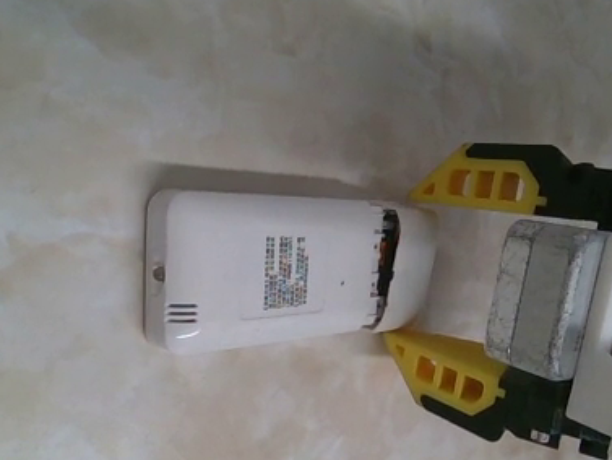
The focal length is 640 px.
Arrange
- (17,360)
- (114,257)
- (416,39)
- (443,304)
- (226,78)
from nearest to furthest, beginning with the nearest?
(17,360), (114,257), (226,78), (416,39), (443,304)

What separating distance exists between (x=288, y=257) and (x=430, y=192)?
8.1 cm

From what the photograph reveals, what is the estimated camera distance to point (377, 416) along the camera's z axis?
0.30m

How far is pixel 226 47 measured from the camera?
0.748 ft

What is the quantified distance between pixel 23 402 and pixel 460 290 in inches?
8.94

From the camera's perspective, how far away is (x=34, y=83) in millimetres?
182

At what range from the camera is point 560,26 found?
1.290 feet

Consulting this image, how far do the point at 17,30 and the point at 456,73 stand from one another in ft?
0.70

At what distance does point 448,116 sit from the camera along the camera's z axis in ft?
1.05

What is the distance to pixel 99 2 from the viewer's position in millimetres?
195

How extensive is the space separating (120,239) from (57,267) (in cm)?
2.2

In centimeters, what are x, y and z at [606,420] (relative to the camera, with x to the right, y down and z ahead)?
(9.3, 5.9, 19.5)

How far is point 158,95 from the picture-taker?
0.688 feet

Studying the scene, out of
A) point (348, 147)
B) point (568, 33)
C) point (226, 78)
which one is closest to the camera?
point (226, 78)

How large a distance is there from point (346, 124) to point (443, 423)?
0.556 ft

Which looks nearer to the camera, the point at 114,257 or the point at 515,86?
the point at 114,257

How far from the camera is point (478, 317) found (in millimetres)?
351

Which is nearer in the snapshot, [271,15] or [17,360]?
[17,360]

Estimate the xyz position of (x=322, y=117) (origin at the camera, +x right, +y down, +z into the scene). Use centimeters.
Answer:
(0.6, -4.4, 26.1)

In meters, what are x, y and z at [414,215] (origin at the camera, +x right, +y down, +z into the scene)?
(0.047, -0.006, 0.281)

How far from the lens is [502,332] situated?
0.21 meters

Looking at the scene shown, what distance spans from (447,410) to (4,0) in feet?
0.69

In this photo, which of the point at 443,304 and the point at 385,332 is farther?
the point at 443,304
